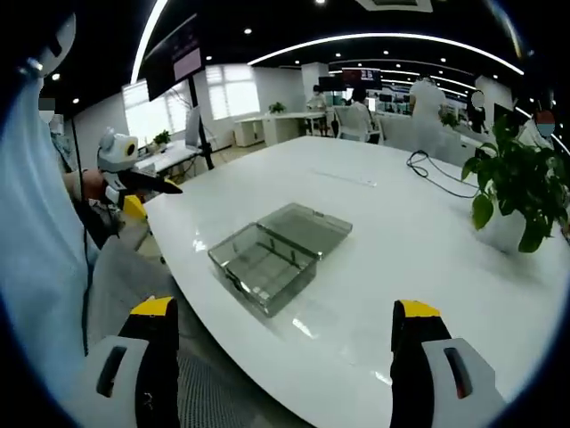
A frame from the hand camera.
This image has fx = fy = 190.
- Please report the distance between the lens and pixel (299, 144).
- 110.3 cm.
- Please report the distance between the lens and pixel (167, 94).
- 322.3 cm.
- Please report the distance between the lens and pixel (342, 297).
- 26.2 cm.
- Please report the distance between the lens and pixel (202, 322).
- 24.6 cm.
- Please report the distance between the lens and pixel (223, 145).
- 482.4 cm.
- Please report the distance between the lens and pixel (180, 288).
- 30.3 cm.
